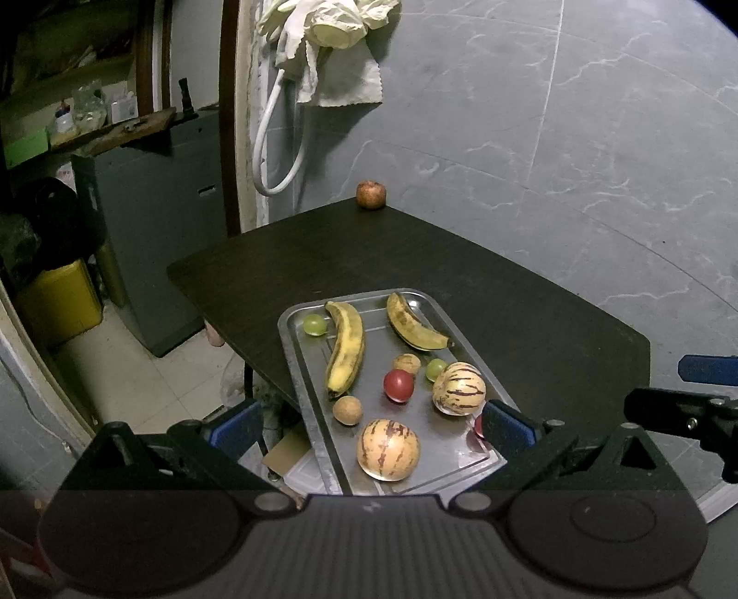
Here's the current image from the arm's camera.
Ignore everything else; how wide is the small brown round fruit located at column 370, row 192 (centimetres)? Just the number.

6.3

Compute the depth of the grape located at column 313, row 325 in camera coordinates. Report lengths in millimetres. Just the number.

392

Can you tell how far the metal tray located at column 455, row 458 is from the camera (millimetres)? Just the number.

298

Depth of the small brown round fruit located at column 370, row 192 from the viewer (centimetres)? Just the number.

68.1

